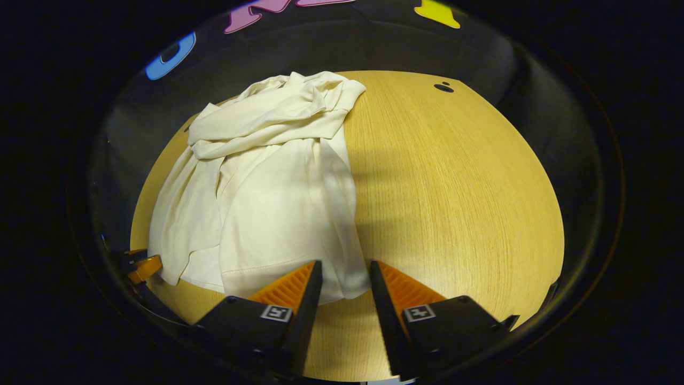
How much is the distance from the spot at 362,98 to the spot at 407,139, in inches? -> The distance is about 6 inches.
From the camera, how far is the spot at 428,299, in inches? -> Roughly 3 inches from the viewpoint.
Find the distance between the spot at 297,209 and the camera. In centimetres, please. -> Close to 17 centimetres.
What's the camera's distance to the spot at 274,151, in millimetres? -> It's roughly 211 millimetres from the lens.
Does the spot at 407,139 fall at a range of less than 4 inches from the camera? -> No
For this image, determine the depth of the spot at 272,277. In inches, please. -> The camera is 5 inches from the spot at 272,277.
